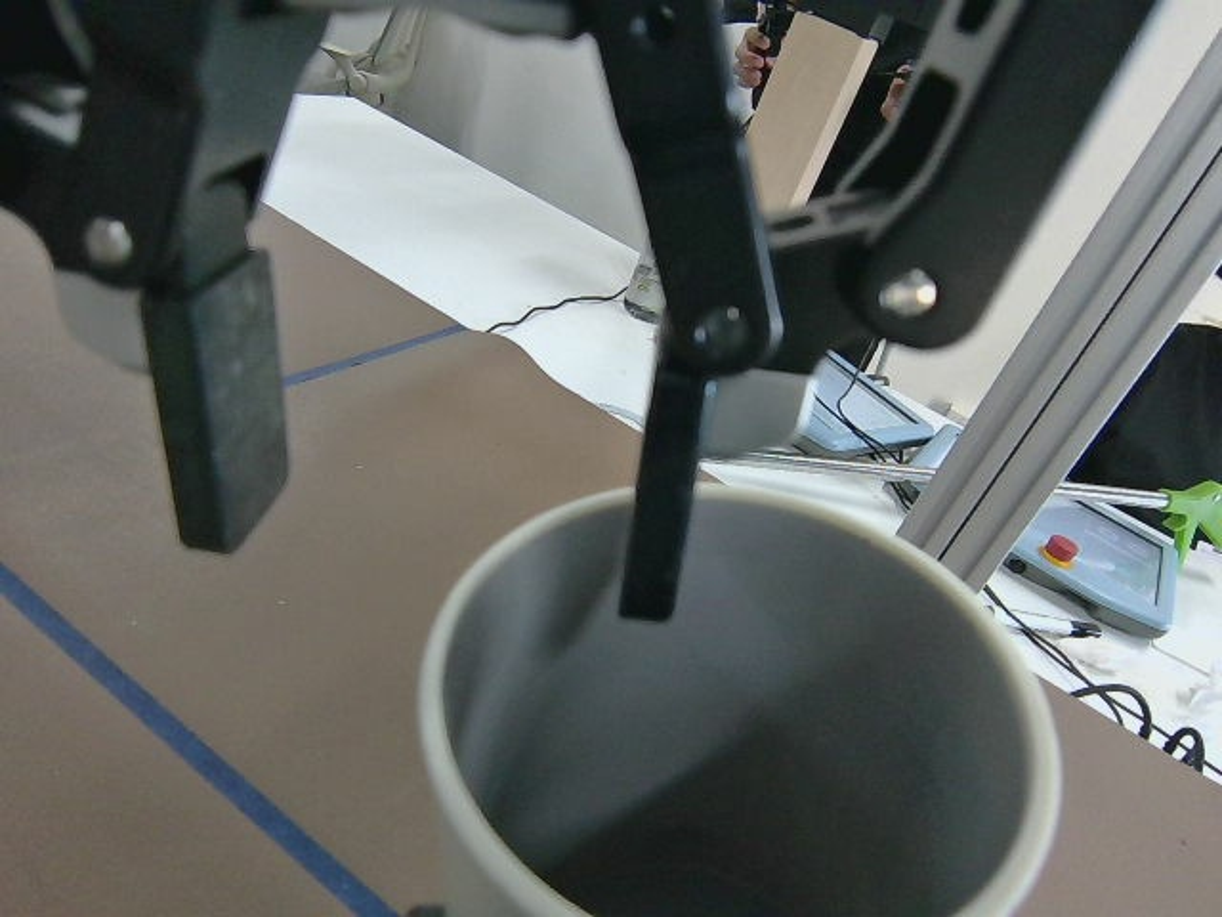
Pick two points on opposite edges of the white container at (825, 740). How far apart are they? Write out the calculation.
Real span ≈ 9.1 cm
Edge pixels: (421, 702), (1043, 702)
Span in pixels = 1043 − 421 = 622 px
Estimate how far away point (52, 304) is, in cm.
55.0
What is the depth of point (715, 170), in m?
0.096
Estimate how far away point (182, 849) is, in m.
0.306
